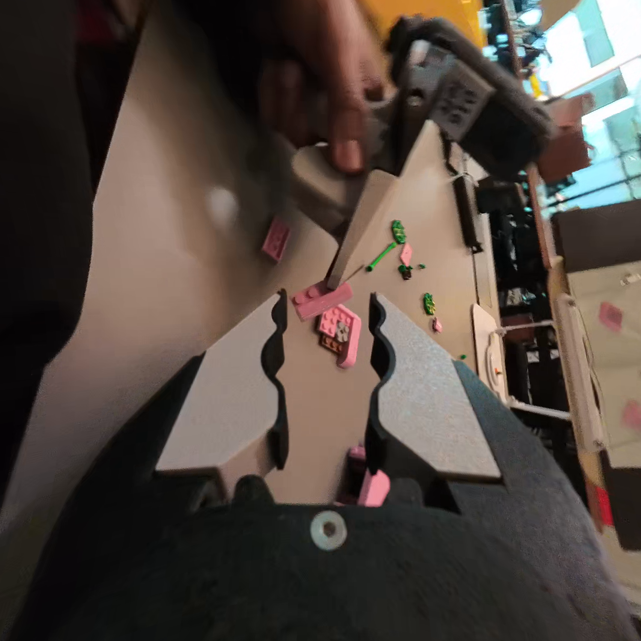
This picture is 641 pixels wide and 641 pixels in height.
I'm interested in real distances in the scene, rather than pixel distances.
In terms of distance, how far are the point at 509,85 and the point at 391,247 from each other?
165 mm

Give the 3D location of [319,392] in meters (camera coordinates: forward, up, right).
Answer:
(0.220, -0.052, 0.000)

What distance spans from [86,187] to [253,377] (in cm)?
10.6

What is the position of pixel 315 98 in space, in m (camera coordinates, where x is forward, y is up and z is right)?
(0.177, 0.130, -0.002)

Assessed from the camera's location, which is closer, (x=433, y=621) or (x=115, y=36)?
(x=433, y=621)

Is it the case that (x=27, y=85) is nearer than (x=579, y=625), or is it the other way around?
(x=579, y=625)

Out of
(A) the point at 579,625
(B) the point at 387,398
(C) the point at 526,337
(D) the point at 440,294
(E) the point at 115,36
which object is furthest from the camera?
(C) the point at 526,337

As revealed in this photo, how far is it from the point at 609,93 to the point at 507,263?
5.571 meters

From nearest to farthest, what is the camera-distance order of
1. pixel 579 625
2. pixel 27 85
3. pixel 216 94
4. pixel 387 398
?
1. pixel 579 625
2. pixel 387 398
3. pixel 27 85
4. pixel 216 94

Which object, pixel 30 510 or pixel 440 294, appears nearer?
pixel 30 510

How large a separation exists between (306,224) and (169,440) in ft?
0.656

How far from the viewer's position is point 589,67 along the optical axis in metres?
4.771

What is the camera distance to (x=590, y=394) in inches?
15.56

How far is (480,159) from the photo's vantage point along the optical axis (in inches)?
8.52

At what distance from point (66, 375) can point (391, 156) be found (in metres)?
0.173

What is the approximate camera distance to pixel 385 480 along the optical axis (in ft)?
0.711

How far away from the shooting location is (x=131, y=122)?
15.4 cm

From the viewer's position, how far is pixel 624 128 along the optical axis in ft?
14.759

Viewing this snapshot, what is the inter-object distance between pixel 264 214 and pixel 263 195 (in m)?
0.014

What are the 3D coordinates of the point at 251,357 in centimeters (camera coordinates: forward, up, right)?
(9.3, -1.1, -2.1)

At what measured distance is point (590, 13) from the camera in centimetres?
460.8

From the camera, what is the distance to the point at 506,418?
7.2 cm

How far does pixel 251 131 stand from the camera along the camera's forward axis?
21.2cm
